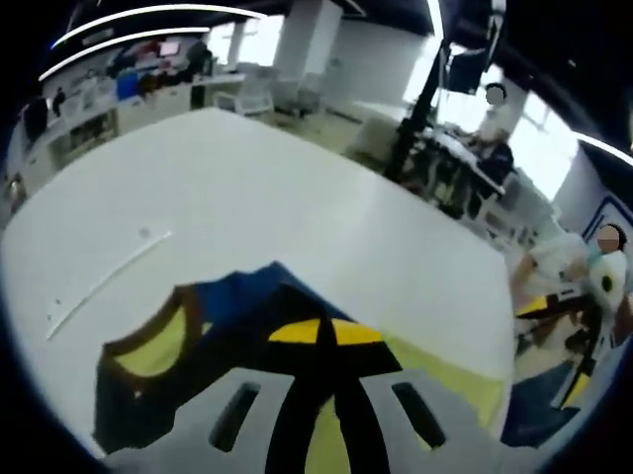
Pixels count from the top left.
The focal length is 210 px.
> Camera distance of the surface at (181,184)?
Approximately 31.0 cm
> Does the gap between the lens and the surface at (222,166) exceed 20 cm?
Yes
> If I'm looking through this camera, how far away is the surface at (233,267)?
Approximately 23.1 cm
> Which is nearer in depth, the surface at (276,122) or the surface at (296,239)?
The surface at (296,239)
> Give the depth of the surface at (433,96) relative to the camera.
Approximately 48.1 cm
